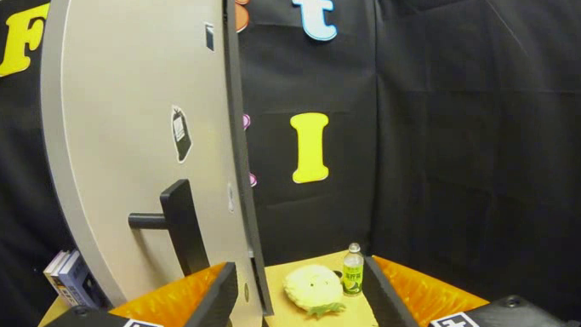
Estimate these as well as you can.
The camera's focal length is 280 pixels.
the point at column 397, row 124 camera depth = 40 in
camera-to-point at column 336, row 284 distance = 26 in
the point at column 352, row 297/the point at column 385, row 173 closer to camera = the point at column 352, row 297
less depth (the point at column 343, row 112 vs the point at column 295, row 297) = the point at column 295, row 297
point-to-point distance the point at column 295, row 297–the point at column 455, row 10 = 43 in
